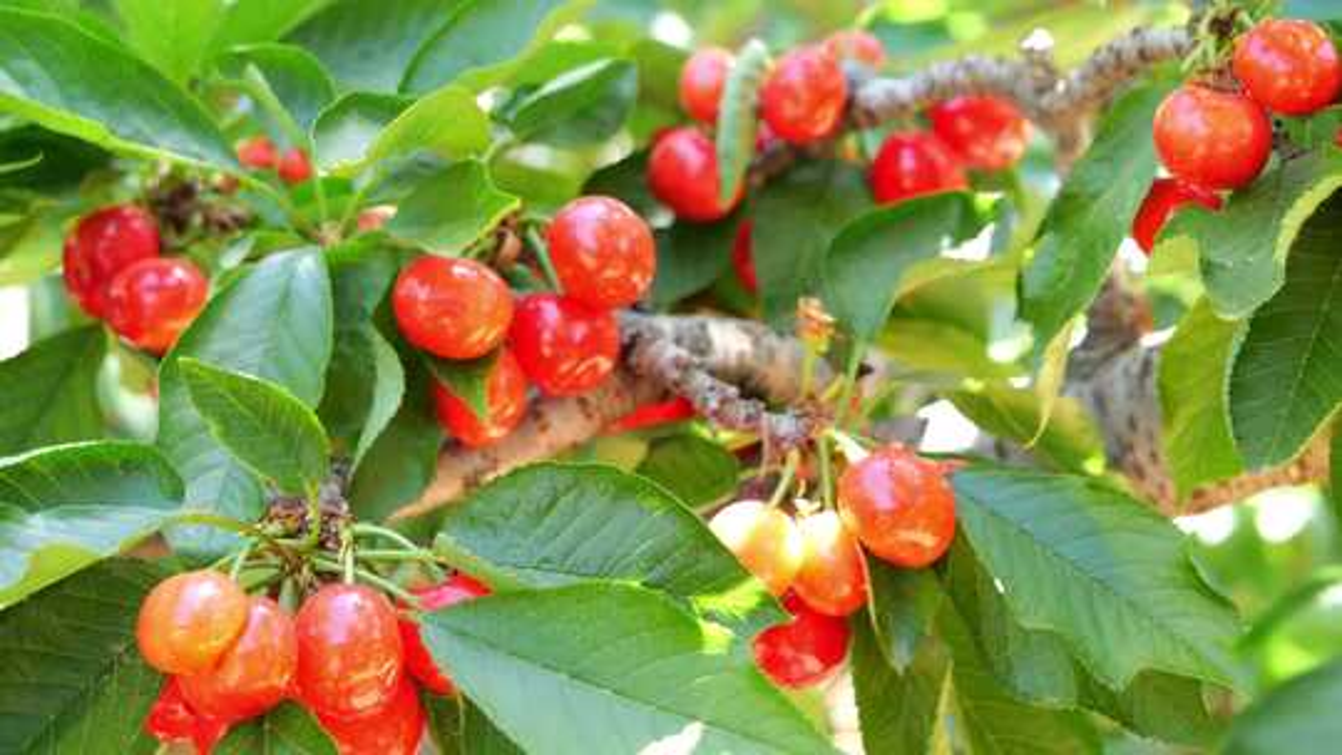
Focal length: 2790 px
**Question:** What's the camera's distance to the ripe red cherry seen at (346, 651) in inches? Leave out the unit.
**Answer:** 19.4

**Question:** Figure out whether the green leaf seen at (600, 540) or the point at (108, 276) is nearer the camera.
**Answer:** green leaf seen at (600, 540)

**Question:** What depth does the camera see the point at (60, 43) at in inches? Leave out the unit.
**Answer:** 22.0

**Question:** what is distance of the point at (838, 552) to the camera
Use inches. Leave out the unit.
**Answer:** 21.9

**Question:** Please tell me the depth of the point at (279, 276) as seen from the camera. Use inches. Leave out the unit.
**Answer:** 22.4

